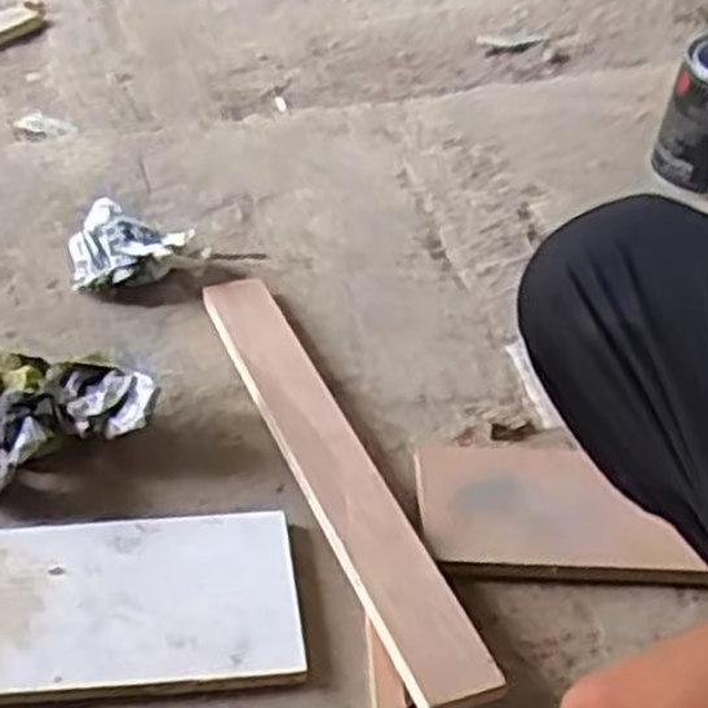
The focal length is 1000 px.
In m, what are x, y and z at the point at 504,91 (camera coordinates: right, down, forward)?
(0.178, -0.313, 1.287)

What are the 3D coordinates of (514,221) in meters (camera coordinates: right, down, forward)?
(0.161, -0.131, 1.074)

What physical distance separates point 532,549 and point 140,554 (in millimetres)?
285

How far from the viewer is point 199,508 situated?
0.770 metres

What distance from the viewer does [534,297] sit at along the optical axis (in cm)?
58.3

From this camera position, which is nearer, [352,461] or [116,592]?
[116,592]

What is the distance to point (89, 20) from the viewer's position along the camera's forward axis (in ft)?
4.658

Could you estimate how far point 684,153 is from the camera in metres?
1.113

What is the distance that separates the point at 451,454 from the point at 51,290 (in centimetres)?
41.1

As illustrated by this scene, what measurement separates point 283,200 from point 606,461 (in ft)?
1.951

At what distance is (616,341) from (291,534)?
0.307m

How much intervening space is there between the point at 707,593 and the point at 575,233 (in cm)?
31.7

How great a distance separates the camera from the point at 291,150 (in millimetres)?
1141

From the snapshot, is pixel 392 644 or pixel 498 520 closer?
pixel 392 644

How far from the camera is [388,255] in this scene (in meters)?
1.027

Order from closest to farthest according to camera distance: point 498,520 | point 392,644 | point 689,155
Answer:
point 392,644
point 498,520
point 689,155

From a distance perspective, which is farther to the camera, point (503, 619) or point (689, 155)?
point (689, 155)

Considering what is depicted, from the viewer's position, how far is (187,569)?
0.705 m

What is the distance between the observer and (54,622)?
65.8 centimetres

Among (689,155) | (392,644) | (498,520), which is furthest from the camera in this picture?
(689,155)

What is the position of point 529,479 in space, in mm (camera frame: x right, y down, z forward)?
(133, 99, 787)

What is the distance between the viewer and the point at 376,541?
70.8 cm

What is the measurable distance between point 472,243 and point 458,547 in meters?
0.406
